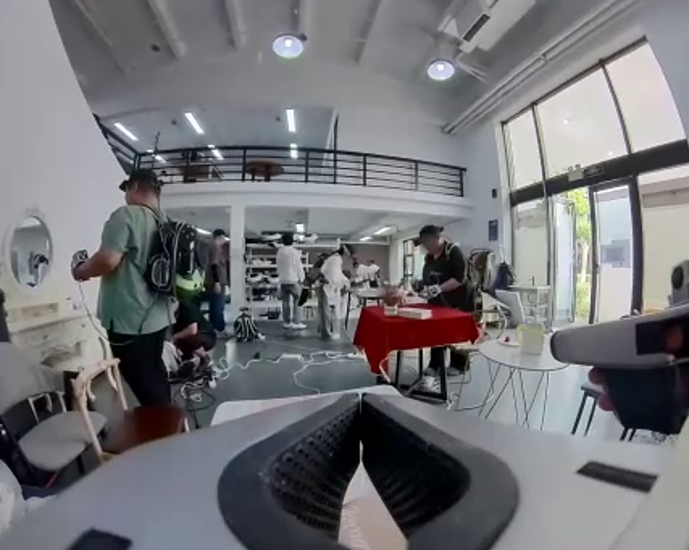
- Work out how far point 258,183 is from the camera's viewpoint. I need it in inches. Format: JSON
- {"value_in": 184.7}
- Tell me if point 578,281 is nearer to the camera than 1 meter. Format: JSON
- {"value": false}
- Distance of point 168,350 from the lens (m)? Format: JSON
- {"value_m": 2.083}
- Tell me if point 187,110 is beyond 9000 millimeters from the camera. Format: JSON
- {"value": false}
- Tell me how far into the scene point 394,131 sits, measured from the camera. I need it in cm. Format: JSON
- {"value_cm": 533.4}
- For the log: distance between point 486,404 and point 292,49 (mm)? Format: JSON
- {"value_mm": 5622}
